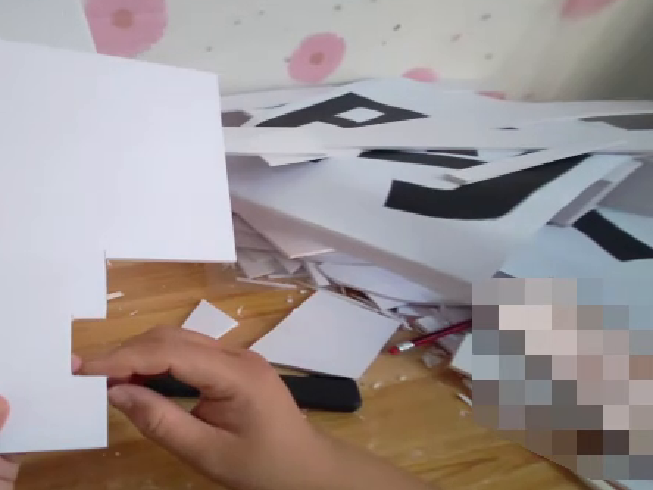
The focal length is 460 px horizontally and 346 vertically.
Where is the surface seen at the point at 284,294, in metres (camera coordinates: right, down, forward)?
(-0.038, 0.060, 0.435)

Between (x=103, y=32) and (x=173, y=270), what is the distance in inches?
13.17

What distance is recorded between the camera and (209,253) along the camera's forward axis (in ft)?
0.766

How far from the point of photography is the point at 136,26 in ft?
1.465

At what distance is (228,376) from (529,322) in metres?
0.299

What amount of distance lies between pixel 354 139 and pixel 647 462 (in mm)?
375

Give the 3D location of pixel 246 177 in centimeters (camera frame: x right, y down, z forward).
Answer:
(-7.1, -8.2, 42.8)

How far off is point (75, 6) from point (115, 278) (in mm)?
341

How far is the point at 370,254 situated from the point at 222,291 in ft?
0.439

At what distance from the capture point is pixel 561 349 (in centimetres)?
42.2

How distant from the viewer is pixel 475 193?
0.415 meters

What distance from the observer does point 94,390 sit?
17.8cm

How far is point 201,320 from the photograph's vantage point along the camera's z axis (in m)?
0.379

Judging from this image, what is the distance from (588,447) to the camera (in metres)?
0.421

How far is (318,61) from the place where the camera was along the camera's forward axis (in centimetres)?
61.5

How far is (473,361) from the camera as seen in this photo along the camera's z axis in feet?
1.427

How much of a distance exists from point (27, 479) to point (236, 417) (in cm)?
18.4

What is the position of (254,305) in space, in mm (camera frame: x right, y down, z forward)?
(-62, 71, 413)
